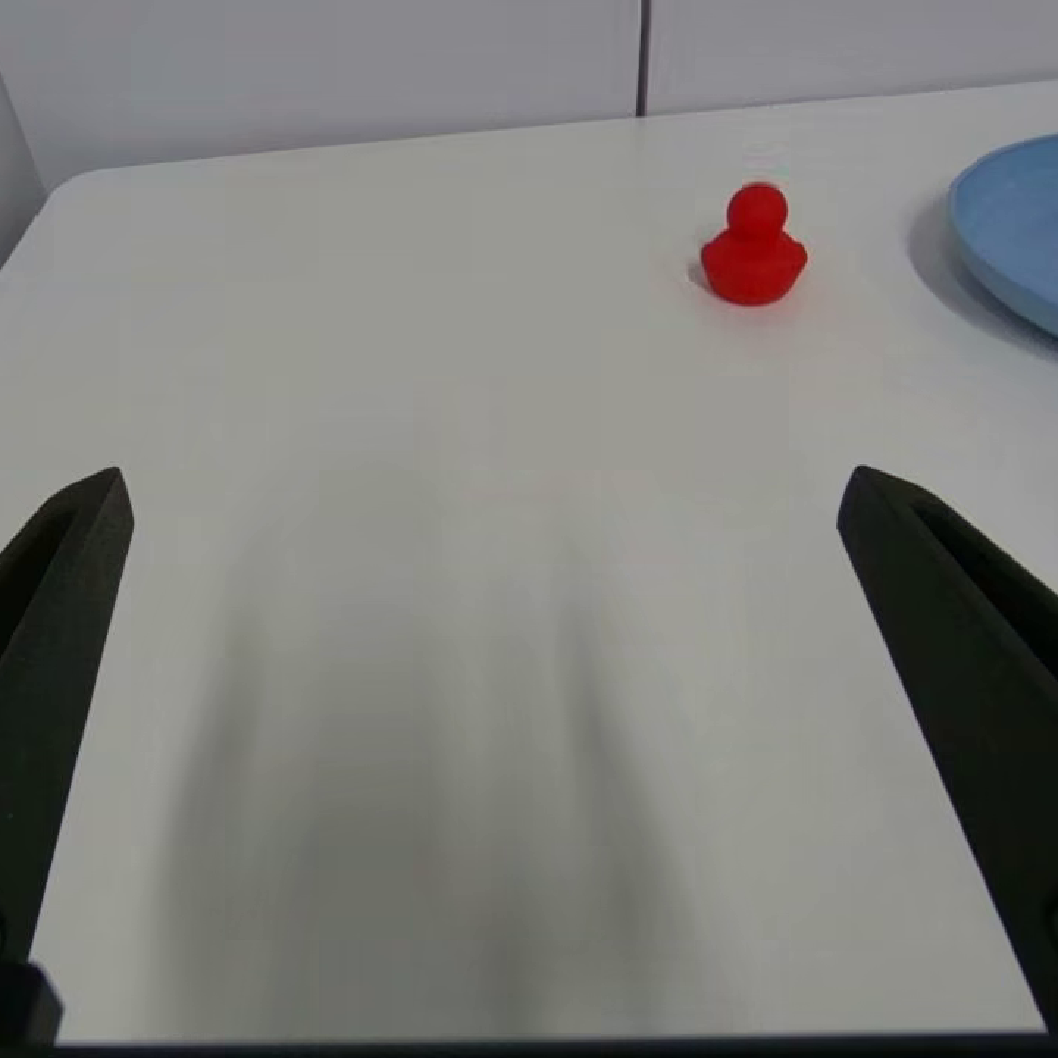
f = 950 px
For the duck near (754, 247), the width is 3.9 centimetres.
